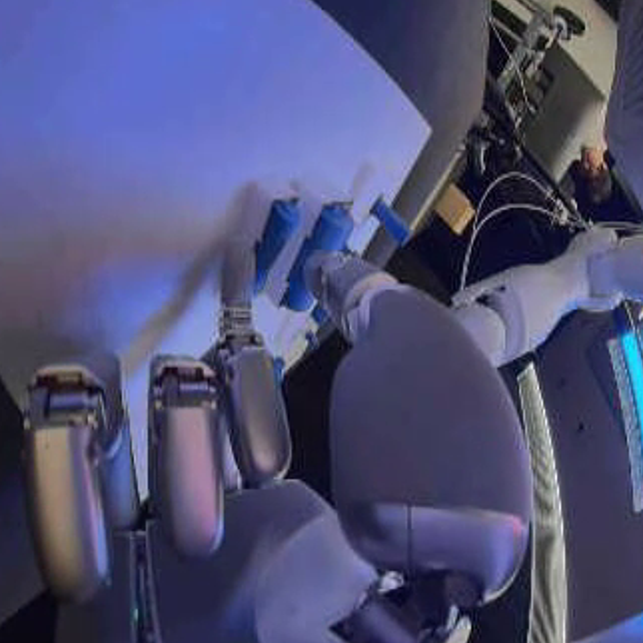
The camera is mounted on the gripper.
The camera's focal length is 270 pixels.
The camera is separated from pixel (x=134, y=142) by 5.7 cm.
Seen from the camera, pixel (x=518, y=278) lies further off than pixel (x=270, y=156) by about 26.0 cm.
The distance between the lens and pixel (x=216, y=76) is 6.6 cm.
